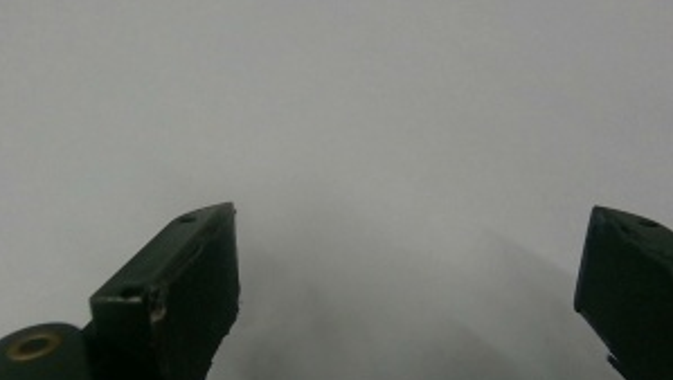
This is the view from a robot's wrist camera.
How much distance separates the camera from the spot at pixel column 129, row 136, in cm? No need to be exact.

~15 centimetres.

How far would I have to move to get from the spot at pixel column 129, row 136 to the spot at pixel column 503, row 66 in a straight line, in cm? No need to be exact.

~13 centimetres.

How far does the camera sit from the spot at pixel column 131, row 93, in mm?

~158 millimetres.

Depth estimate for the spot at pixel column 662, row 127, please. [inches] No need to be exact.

~6 inches.

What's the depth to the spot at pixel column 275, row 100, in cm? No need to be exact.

~16 centimetres.

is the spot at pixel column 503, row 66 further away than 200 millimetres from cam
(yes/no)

No.

